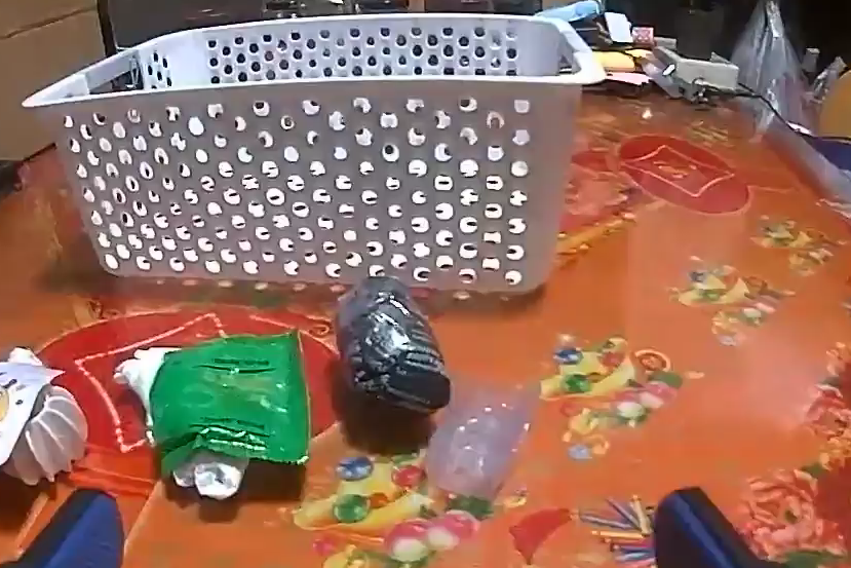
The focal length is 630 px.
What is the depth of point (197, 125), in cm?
28.2
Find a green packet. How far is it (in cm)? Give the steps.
Pixel: (227, 398)
Edges: (150, 409), (307, 396)
Size in pixels = √((307 - 150)² + (409 - 396)²) = 158 px
Real size ≈ 6.2 cm
Distance from the camera = focal length × real size / size in pixels = 630 × 6.2 / 158 = 24.7 cm
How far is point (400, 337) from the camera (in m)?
0.24
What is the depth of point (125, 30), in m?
0.73
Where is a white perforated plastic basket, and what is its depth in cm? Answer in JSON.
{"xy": [341, 147], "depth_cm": 27.7}
